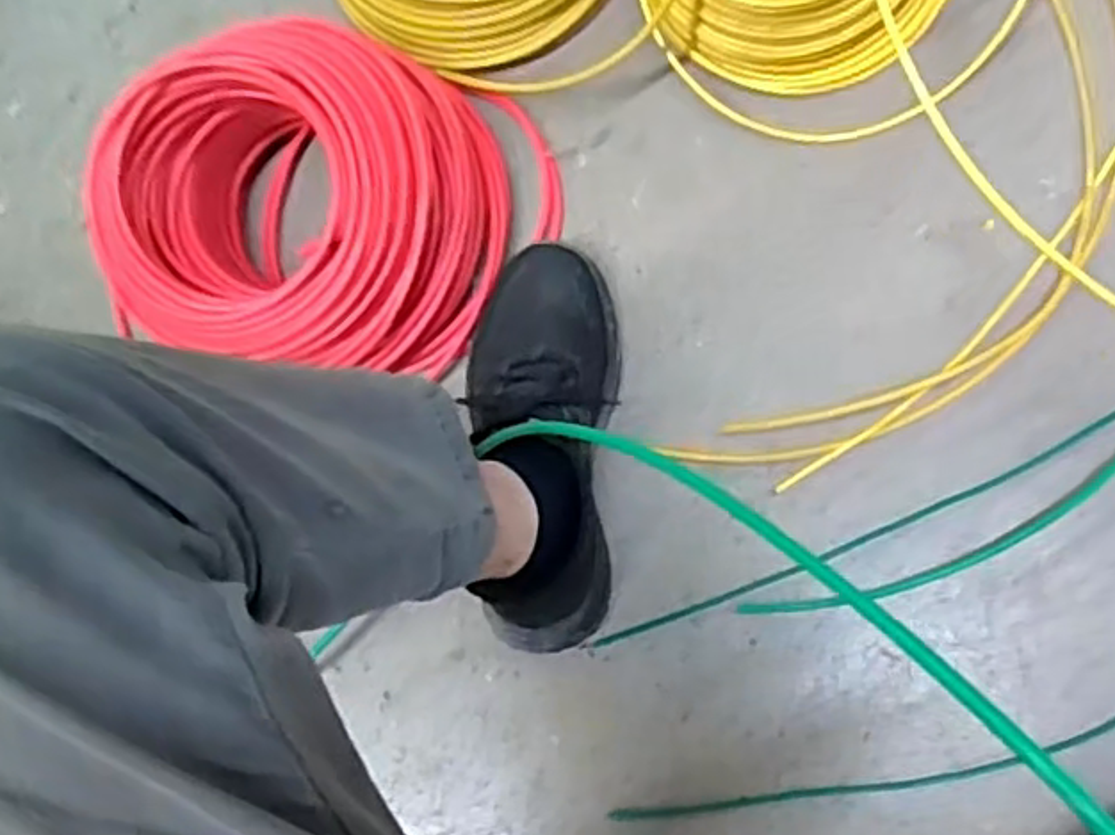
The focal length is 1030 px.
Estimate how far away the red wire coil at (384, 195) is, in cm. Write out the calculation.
Endpoints: (82, 195), (514, 195)
Actual size ≈ 30.4 cm
Size in pixels = 514 − 82 = 432 px
Distance from the camera = focal length × actual size ÷ size in pixels = 1030 × 30.4 ÷ 432 = 72.5 cm
